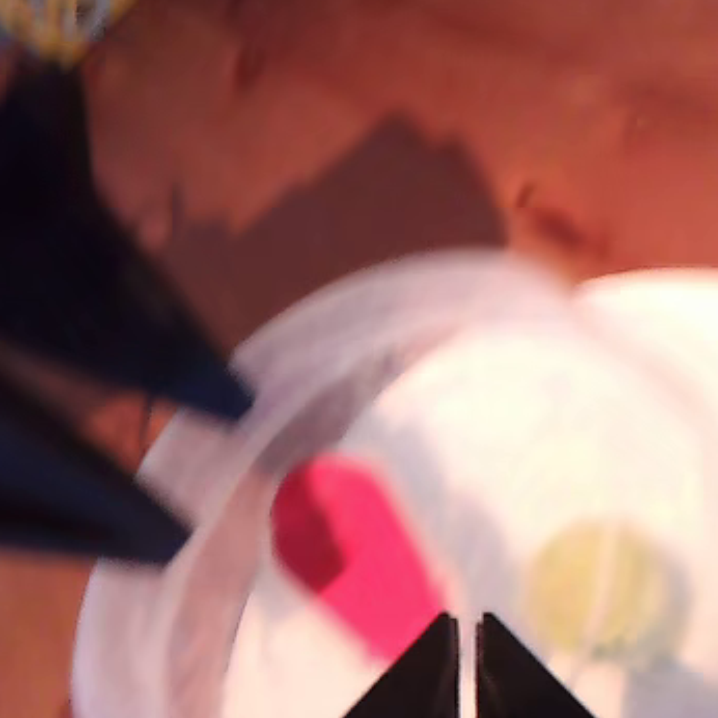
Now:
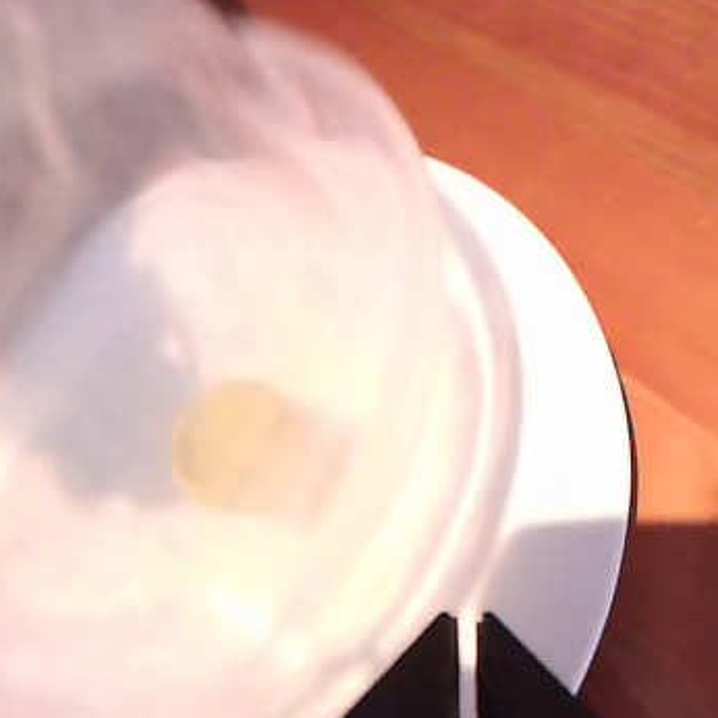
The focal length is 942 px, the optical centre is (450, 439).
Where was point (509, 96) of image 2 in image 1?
out of view
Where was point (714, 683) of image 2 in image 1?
out of view
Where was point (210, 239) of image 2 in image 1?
[563, 404]
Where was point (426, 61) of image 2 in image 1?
out of view
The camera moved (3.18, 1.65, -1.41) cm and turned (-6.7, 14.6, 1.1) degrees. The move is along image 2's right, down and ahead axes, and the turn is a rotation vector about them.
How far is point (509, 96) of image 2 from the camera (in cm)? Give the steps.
Match in image 1: out of view, so can't triangulate
Depth ~ 26.5 cm
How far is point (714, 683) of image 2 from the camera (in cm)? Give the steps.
Match in image 1: out of view, so can't triangulate
Depth ~ 19.5 cm
